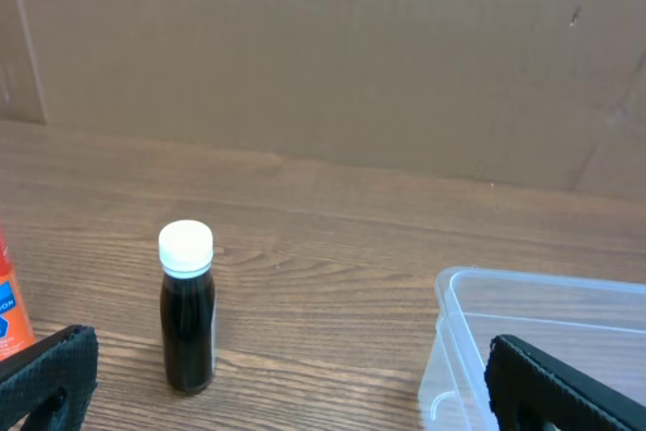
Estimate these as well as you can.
If the gripper moved left, as seen from its wrist camera, would that carry it toward the bottle at x=184, y=237? Answer: yes
If the arm reached for the image centre instead of the bottle at x=184, y=237, which way would it need to shift to reach the bottle at x=184, y=237, right or left? Answer: left
